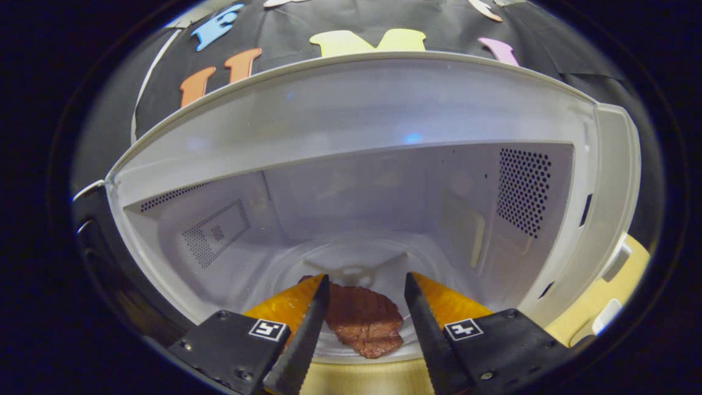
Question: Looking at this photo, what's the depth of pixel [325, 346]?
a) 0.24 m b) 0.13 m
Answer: b)

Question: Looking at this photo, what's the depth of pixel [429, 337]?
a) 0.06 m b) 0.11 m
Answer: a)

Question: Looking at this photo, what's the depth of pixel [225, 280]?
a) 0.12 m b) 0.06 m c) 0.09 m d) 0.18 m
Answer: d)

